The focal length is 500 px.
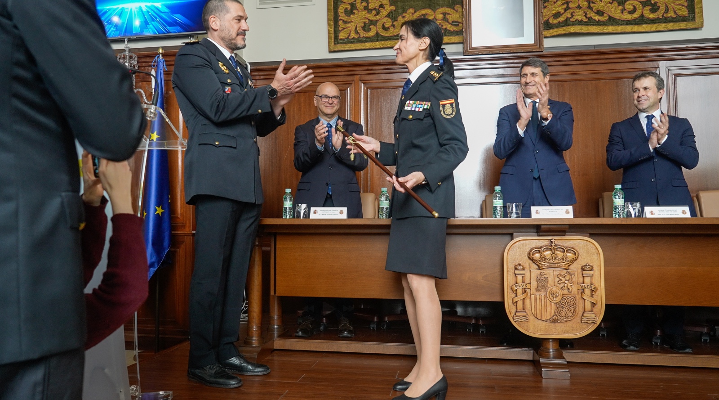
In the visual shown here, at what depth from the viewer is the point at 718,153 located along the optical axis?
12.9 feet

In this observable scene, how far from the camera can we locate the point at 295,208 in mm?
3373

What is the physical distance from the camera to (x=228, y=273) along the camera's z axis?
7.69ft

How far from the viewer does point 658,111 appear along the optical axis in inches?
118

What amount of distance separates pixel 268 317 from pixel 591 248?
7.91 feet

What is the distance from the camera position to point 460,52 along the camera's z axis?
4.23 metres

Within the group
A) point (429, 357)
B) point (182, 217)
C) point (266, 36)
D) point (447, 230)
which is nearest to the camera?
point (429, 357)

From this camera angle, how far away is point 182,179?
388cm

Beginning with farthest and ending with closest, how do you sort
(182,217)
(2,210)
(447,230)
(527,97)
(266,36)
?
(266,36), (182,217), (527,97), (447,230), (2,210)

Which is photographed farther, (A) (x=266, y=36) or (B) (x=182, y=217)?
(A) (x=266, y=36)

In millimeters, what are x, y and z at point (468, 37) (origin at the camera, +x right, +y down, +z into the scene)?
(898, -1347, 4156)

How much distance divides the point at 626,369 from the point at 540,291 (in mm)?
606

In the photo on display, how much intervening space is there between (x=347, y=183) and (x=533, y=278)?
1.42m

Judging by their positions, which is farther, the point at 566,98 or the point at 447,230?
the point at 566,98

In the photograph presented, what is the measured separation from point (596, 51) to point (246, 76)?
2.97m

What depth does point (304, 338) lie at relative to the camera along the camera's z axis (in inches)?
112

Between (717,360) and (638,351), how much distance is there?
351 mm

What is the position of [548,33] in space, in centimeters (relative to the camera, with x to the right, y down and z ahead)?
(154, -135, 409)

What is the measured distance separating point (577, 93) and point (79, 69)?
4165 millimetres

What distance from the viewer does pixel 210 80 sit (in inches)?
86.4

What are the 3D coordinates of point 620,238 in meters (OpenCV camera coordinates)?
(1.30, 0.19, 2.49)

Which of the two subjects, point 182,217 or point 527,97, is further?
point 182,217

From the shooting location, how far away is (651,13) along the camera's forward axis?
398 cm
